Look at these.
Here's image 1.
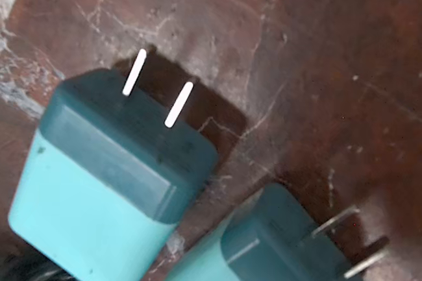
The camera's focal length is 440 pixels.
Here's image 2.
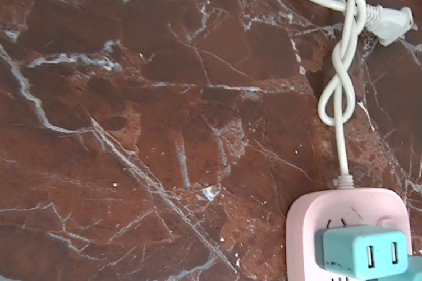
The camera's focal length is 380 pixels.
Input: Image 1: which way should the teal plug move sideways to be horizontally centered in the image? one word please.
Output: right
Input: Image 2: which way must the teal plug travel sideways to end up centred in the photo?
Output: left
